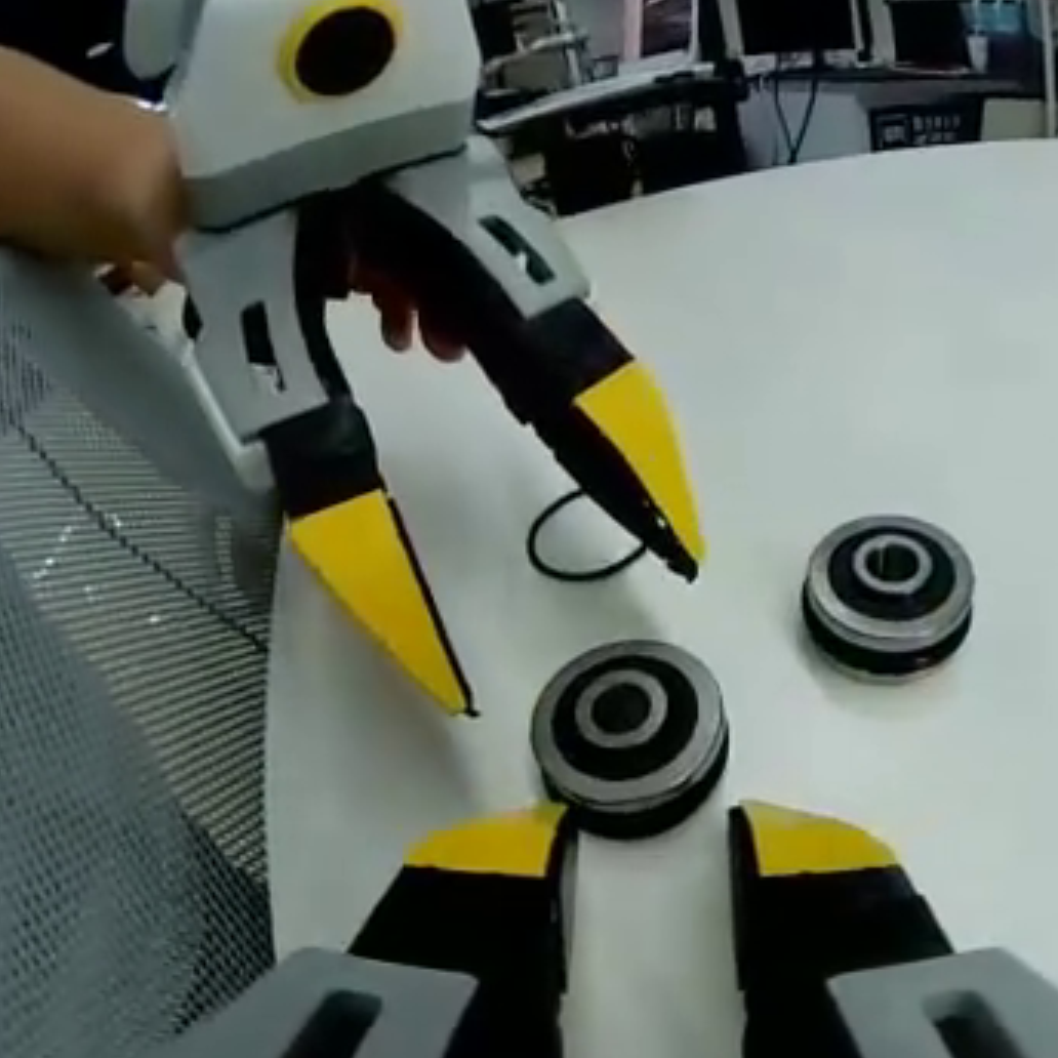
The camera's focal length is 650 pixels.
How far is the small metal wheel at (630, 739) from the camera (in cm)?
13.5
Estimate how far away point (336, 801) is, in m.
0.145
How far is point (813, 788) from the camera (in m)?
0.127
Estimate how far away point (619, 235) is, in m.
0.490
